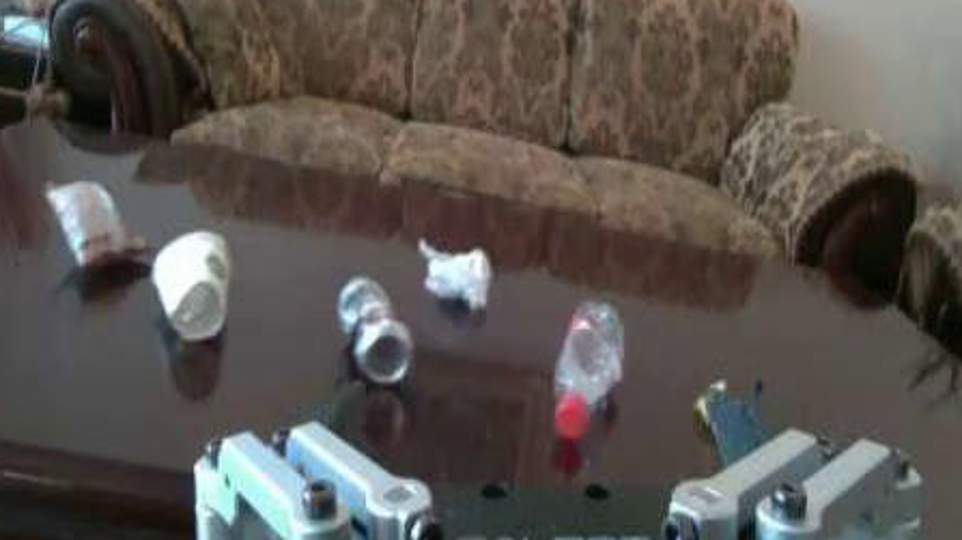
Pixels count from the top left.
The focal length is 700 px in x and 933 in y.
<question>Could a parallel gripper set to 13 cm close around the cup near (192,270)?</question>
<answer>Yes</answer>
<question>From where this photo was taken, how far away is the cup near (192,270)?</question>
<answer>77.0 cm</answer>
